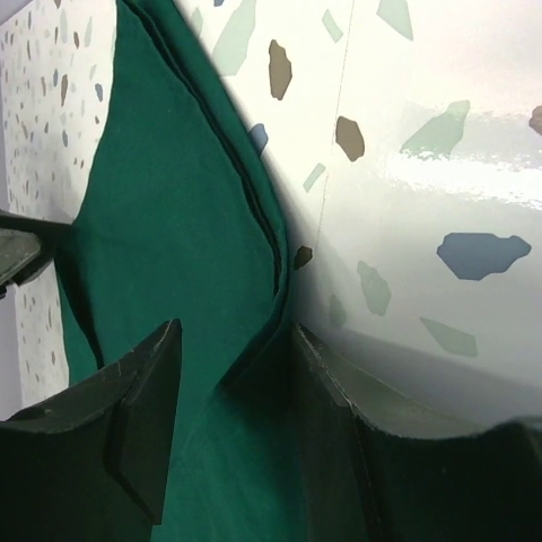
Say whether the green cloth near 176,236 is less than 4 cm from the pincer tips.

no

